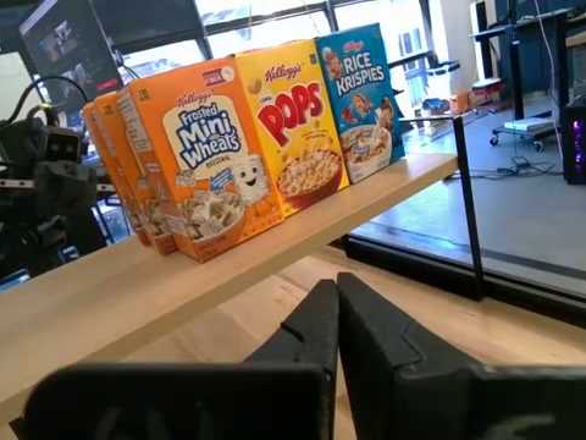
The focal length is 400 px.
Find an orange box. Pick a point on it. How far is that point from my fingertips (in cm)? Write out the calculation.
Where the fingertips would meet: pixel (338, 287), depth: about 10.9 cm
Orange box: pixel (149, 197), depth: about 29.3 cm
Ahead = object depth - fingertip depth = 29.3 - 10.9 = 18.4 cm
Right of the fingertips: about -12.2 cm
Down from the fingertips: about -3.5 cm
Distance = sqrt(ahead^2 + right^2 + down^2) = sqrt(18.4^2 + (-12.2)^2 + (-3.5)^2) = 22.4 cm
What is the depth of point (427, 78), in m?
5.168
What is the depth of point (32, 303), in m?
0.273
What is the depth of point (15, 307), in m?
0.276
